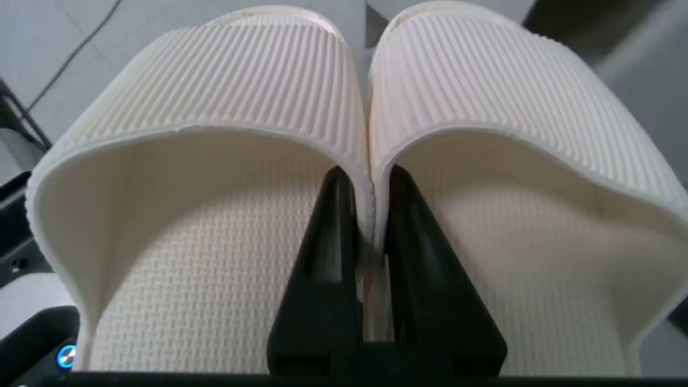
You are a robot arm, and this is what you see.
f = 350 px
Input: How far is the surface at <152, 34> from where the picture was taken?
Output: About 77.8cm.
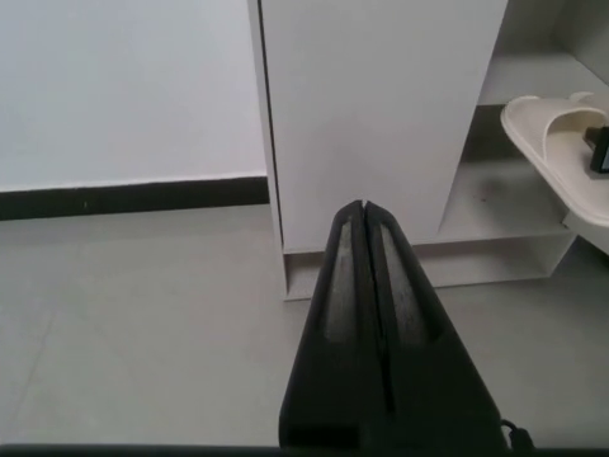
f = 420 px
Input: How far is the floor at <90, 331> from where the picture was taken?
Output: About 63.4cm.
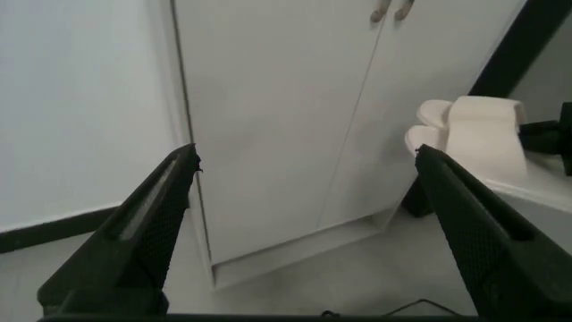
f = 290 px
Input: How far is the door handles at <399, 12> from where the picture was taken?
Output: About 29.8cm.
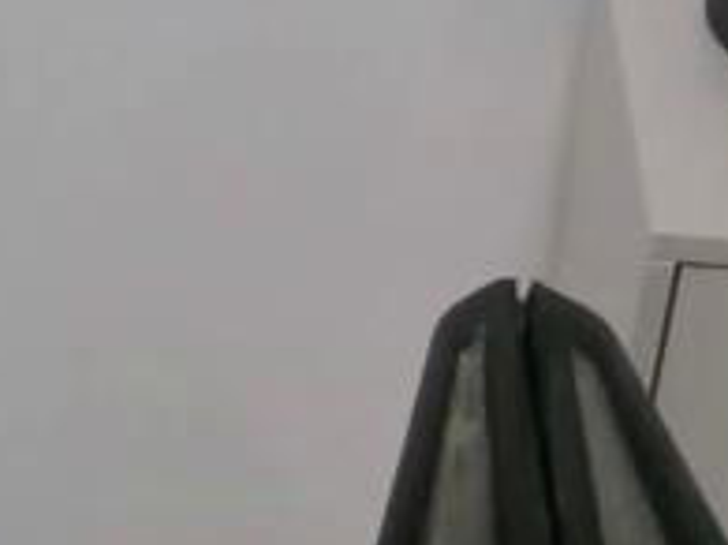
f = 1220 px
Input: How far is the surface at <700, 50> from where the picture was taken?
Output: About 42.4cm.
